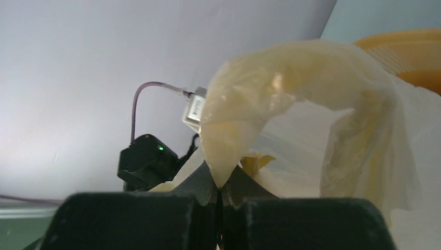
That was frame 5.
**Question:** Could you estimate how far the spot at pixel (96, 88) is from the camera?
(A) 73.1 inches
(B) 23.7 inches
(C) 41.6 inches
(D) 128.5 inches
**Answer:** (B)

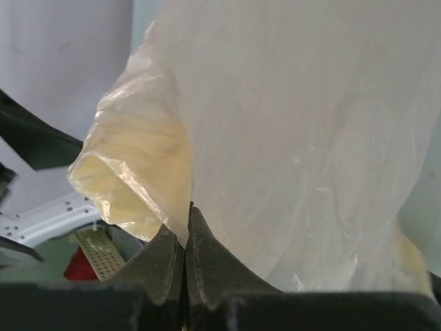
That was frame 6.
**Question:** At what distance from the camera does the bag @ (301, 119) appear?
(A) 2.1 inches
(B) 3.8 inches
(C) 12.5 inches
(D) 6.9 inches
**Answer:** (C)

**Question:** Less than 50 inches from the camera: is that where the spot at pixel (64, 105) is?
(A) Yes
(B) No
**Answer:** (A)

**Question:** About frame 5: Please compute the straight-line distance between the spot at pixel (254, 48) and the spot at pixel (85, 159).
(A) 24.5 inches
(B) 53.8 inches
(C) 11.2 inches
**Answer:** (A)

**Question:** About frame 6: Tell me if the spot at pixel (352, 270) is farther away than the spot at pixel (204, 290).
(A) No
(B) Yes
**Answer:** (B)

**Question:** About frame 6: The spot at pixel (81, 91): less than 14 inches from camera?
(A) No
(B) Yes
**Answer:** (A)

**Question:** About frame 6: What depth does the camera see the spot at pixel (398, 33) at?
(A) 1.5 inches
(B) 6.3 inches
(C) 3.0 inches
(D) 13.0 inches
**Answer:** (D)

